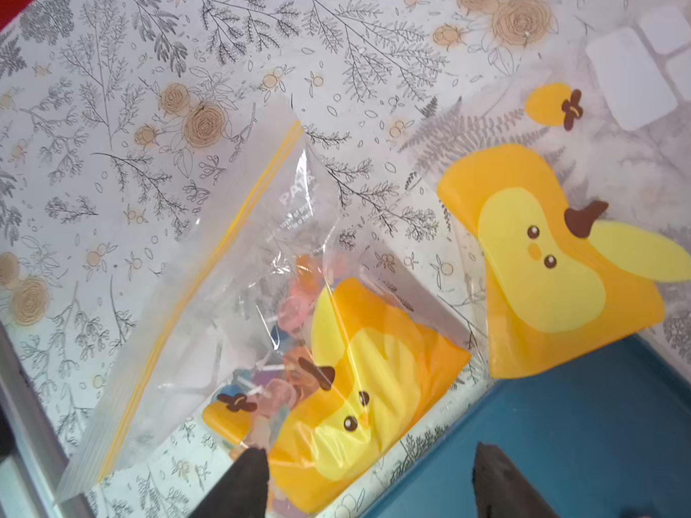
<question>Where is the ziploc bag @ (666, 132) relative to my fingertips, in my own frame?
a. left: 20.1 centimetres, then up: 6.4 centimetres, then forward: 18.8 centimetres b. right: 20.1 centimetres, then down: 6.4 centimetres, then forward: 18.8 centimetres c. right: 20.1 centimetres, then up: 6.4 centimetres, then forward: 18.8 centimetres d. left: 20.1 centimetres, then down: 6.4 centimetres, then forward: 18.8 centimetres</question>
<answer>c</answer>
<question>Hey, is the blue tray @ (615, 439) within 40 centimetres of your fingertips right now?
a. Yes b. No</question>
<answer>a</answer>
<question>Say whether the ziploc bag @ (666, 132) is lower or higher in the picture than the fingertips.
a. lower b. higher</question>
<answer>b</answer>
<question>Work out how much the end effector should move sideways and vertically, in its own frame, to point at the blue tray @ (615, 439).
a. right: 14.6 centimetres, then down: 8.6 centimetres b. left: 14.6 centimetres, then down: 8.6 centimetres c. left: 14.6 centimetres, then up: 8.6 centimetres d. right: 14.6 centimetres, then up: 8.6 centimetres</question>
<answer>a</answer>
